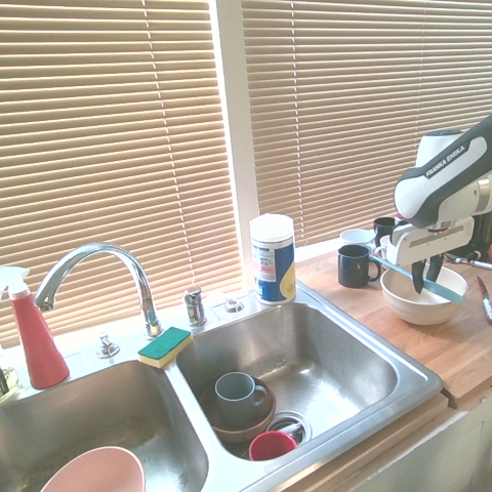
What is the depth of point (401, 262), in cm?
80.2
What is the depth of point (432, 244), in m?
0.816
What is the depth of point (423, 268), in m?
0.847
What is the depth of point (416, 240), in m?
0.797
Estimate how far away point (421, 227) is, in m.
0.655
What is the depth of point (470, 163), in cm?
52.6
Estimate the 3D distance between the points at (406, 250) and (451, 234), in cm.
11.2
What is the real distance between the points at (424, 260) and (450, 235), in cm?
7.3
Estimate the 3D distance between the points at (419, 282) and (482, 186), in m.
0.282
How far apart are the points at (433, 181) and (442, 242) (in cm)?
26.8
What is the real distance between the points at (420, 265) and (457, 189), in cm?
30.5
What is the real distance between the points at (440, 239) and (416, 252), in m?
0.059
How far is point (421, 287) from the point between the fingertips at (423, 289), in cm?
2.8
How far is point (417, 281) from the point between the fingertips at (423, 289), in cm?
4.2
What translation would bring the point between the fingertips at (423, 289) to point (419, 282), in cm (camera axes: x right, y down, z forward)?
-2.0, -1.9, -3.4
